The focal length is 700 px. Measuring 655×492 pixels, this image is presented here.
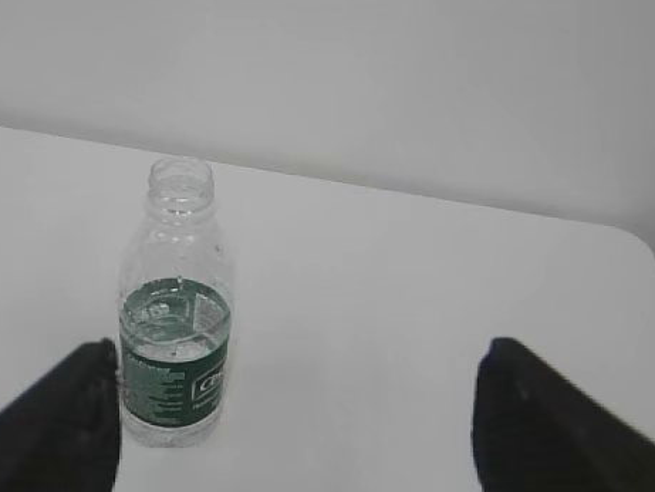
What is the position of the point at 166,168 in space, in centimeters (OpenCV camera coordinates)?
(-7.1, -3.4, 30.6)

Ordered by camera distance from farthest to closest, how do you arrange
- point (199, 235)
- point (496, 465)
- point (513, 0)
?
point (513, 0)
point (199, 235)
point (496, 465)

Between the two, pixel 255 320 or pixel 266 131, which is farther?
pixel 266 131

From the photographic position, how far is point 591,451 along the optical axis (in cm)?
8.3

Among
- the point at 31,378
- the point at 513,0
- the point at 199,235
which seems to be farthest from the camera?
the point at 513,0

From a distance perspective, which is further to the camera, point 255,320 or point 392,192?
point 392,192

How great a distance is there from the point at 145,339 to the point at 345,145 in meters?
0.324

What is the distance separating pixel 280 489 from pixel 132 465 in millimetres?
83

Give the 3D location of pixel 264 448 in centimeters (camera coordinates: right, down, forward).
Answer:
(-3.6, 11.7, 41.0)

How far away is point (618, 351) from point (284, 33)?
34.6 cm

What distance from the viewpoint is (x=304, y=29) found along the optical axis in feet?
1.785

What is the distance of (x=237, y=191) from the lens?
1.923ft

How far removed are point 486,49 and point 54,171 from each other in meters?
0.361

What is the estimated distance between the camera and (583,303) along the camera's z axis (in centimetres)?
55.0

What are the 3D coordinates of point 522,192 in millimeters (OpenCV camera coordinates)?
(176, -49, 638)

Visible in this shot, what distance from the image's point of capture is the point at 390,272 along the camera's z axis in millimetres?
541

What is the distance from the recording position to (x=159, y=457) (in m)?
0.395

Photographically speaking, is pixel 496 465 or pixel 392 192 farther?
pixel 392 192

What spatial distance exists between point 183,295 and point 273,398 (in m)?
0.131

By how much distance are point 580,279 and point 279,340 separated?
25.8 centimetres

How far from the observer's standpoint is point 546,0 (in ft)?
1.700

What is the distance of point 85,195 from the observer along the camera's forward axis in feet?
1.800

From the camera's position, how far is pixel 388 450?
42.4 centimetres
